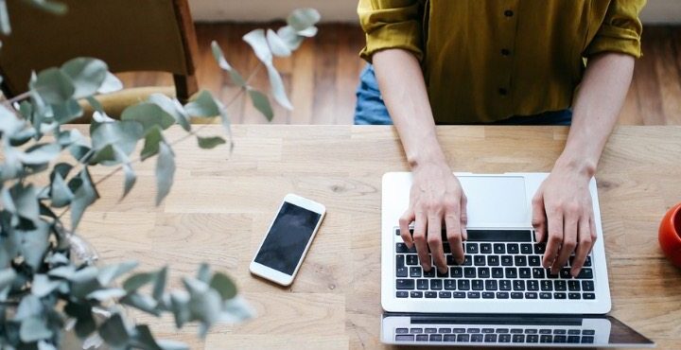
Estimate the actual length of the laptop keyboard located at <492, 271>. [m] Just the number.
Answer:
0.27
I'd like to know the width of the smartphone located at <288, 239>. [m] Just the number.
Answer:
0.06
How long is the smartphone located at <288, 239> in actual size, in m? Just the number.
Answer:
0.13
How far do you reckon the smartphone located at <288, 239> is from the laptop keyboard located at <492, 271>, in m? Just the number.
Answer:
0.29
